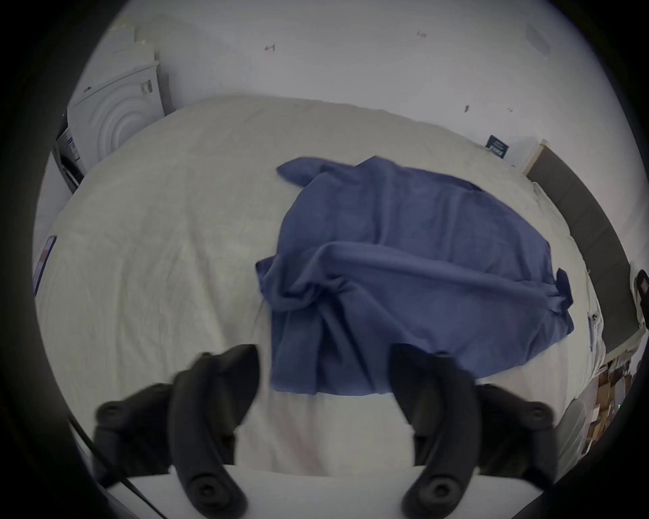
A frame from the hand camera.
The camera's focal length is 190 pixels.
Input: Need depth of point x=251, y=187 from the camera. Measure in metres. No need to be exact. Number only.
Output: 0.23
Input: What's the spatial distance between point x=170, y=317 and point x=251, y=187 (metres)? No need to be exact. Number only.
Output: 0.19
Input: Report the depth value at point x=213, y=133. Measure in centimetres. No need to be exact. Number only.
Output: 33
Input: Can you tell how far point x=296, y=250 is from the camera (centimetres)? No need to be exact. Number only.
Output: 18
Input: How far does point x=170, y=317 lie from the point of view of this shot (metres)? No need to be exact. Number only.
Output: 0.13
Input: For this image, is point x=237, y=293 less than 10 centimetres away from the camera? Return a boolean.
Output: false
